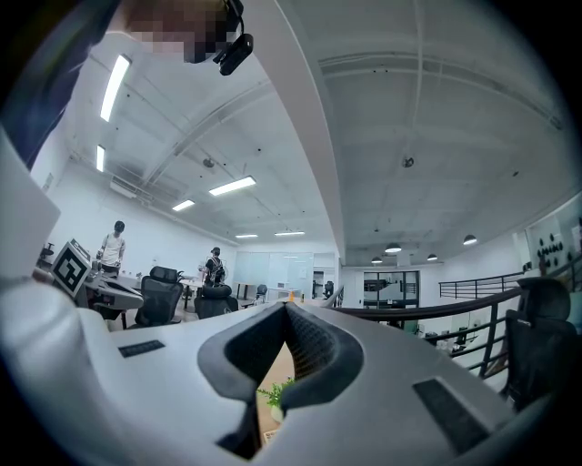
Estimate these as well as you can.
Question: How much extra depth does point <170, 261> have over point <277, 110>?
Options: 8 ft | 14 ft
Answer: 8 ft

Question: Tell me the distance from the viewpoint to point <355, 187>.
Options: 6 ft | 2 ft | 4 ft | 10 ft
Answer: 10 ft

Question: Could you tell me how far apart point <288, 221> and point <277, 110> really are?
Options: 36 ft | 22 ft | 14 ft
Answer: 14 ft

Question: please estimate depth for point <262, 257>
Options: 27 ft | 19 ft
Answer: 19 ft

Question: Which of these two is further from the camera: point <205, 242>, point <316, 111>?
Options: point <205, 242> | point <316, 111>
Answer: point <205, 242>

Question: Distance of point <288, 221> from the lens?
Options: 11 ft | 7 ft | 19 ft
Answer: 19 ft

